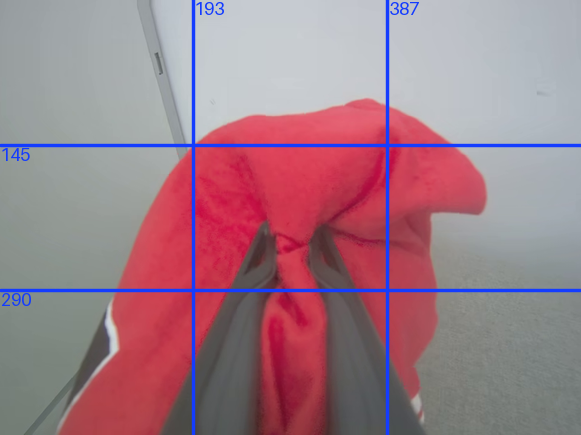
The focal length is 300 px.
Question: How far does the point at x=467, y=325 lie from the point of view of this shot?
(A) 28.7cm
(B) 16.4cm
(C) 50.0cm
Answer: A

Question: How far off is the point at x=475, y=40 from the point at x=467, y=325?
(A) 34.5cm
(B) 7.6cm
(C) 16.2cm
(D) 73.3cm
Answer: A

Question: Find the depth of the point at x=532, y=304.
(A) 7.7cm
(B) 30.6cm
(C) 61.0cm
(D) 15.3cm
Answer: B

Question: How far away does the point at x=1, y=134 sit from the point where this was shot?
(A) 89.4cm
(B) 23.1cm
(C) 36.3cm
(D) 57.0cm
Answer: C

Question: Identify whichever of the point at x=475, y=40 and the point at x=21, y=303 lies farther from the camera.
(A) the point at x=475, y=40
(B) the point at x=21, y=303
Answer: B

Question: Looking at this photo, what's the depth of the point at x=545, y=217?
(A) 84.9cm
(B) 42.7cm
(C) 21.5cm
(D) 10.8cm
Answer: B

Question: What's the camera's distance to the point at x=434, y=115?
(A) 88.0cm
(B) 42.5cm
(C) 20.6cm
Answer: B

